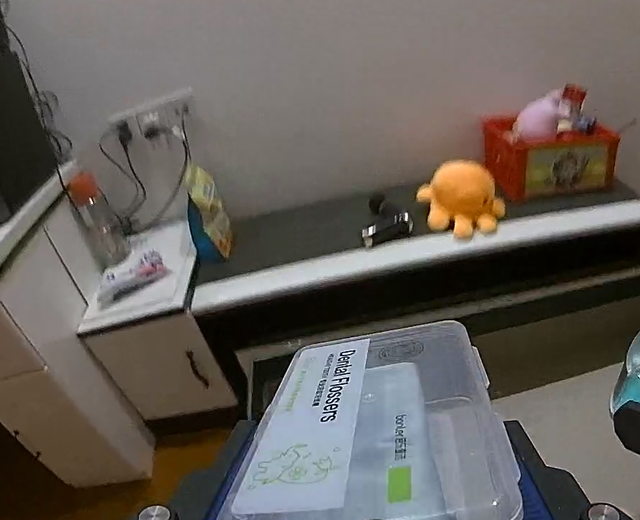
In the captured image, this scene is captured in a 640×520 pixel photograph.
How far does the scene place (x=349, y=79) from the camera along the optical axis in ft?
3.414

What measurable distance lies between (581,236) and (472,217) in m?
0.266

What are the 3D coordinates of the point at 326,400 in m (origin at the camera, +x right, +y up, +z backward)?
(0.001, -0.039, -0.118)

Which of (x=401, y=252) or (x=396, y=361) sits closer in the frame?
(x=396, y=361)

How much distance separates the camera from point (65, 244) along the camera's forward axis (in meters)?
0.955

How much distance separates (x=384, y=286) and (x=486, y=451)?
2.796 feet

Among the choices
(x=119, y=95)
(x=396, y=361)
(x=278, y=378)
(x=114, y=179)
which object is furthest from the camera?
(x=114, y=179)

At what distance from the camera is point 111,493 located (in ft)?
3.347

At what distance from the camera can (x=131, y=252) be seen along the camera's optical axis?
3.647 ft

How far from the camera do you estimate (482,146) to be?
1.157 metres

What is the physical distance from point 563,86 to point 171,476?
5.037 ft

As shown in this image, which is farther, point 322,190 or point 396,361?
point 322,190

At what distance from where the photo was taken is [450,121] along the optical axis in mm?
1112

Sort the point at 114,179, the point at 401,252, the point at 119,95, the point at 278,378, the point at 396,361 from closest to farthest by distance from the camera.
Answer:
the point at 396,361
the point at 278,378
the point at 401,252
the point at 119,95
the point at 114,179

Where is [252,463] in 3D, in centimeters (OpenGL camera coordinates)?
(-1.7, -4.7, -9.5)

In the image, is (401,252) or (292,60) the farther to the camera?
(292,60)

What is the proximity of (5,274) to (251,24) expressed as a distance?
2.519ft

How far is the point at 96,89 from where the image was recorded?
0.988 metres

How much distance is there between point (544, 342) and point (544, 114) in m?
0.916

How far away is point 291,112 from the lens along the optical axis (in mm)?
1081

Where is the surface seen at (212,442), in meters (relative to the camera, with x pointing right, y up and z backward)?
(-0.307, -0.488, -1.112)

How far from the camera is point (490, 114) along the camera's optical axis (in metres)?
1.101

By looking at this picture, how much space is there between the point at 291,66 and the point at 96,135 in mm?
546
